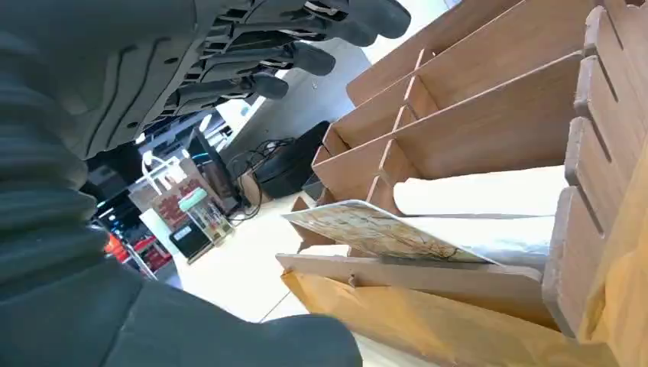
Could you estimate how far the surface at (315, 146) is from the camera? 84.5 cm
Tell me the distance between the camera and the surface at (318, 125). 87.2 cm
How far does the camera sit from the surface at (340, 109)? 84.6 cm
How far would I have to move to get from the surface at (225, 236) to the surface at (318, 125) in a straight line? 41.4 cm
